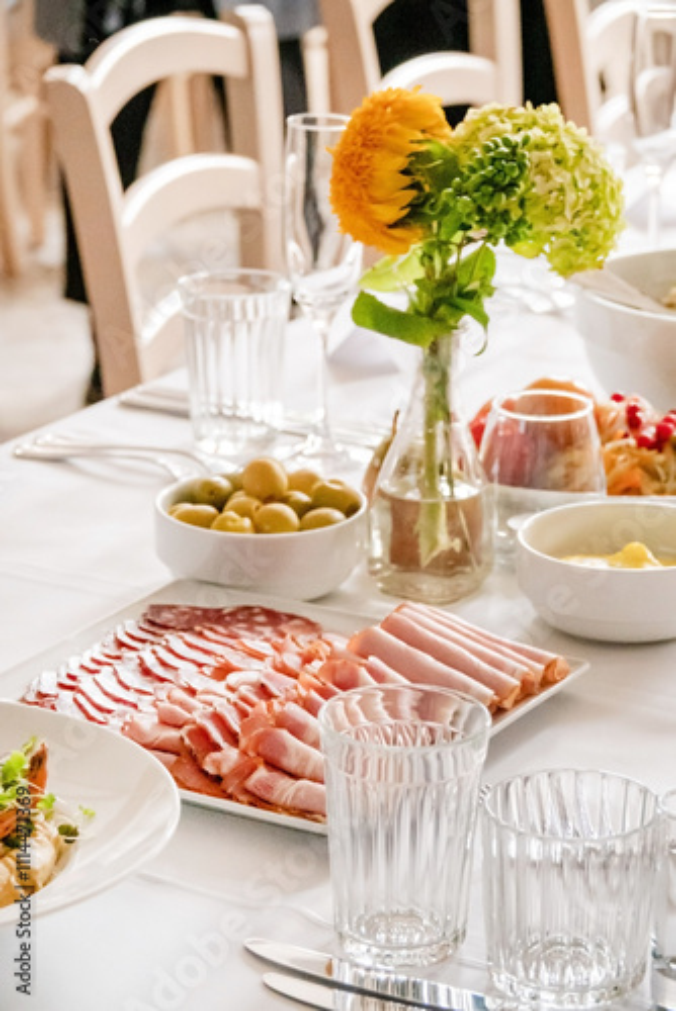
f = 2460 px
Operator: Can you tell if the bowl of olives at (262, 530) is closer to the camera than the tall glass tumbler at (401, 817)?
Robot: Nope.
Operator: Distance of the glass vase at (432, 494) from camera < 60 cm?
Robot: Nope.
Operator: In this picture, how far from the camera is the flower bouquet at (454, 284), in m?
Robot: 1.353 m.
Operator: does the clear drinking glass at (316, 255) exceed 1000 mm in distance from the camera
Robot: Yep.
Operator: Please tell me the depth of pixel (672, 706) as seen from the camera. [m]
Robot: 1.285 m.
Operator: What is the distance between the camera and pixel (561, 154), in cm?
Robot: 130.9 cm.
